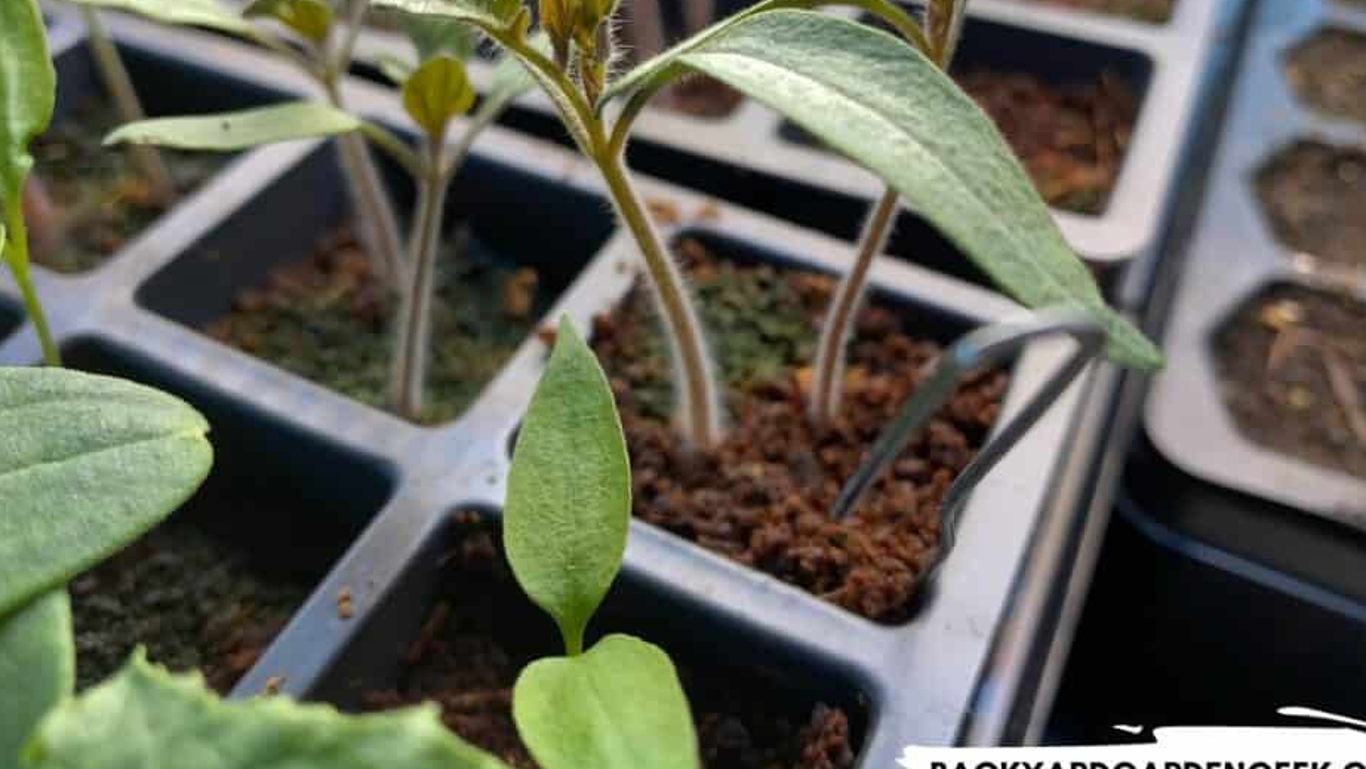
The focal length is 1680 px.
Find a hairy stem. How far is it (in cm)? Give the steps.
Location: (418, 291)
Edges: (403, 415), (439, 140)
Size in pixels = √((439 - 403)² + (415 - 140)²) = 277 px
Actual size ≈ 2.9 cm
Distance from the camera = focal length · actual size / size in pixels = 1680 · 2.9 / 277 = 17.6 cm
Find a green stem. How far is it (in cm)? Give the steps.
Location: (27, 277)
Edges: (6, 205), (51, 365)
Size in pixels = √((51 - 6)² + (365 - 205)²) = 166 px
Actual size ≈ 1.5 cm
Distance from the camera = focal length · actual size / size in pixels = 1680 · 1.5 / 166 = 15.2 cm
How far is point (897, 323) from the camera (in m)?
0.18
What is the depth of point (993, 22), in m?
0.23
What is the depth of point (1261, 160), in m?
0.22
